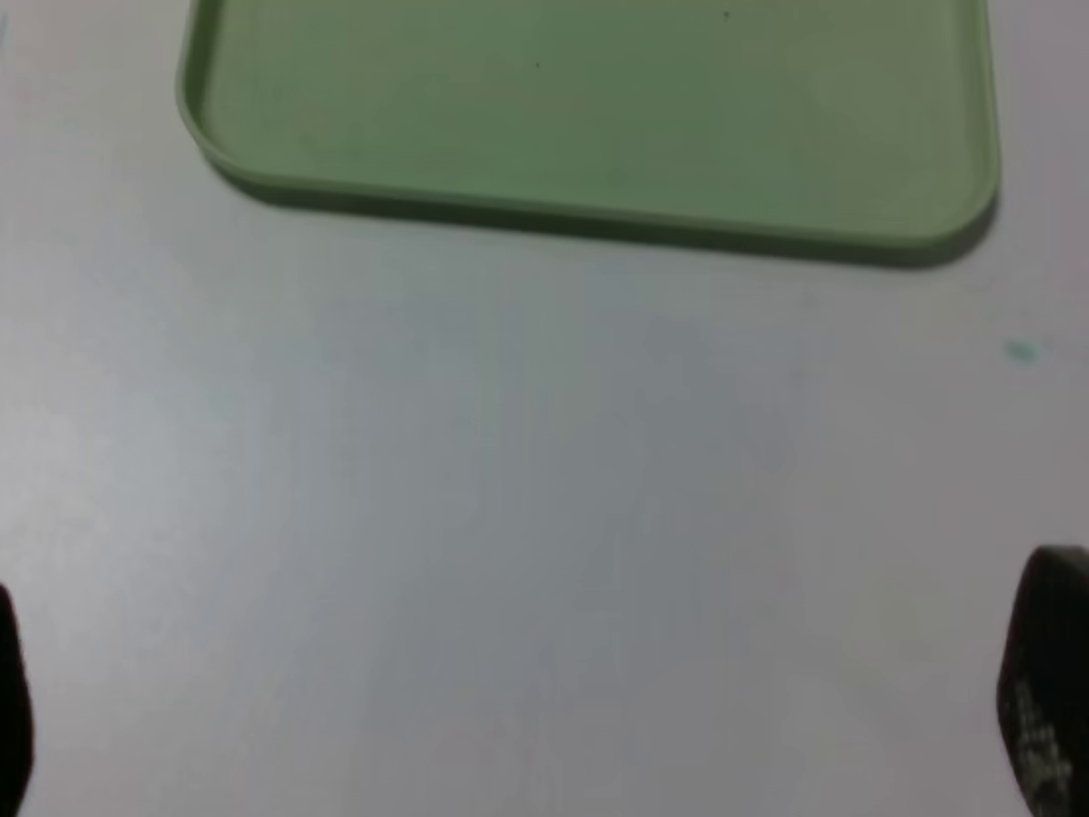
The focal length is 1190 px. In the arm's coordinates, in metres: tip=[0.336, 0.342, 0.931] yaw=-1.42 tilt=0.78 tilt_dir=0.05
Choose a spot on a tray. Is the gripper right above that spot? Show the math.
Tray: pixel (740, 64)
Where the gripper would land: (403, 761)
Offset right in the image ≈ 0.110 m
Offset up in the image ≈ 0.219 m
Image right, in the arm's axes = (cos(yaw), sin(yaw)) = (cos(-1.42), sin(-1.42)) = (0.150, -0.989)
Image up, in the arm's axes = (-sin(yaw), cos(yaw)) = (0.989, 0.150)
Move = offset right · image right + offset up · image up = 0.110 · (0.150, -0.989) + 0.219 · (0.989, 0.150) = (0.233, -0.076) m
New position = tip + move = (0.336, 0.342) + (0.233, -0.076) = (0.569, 0.266) m
Distance to move = √(0.233² + (-0.076)²) = 0.245 m
Lined up (within 0.02 m)? 0.245 ≥ 0.02, so no
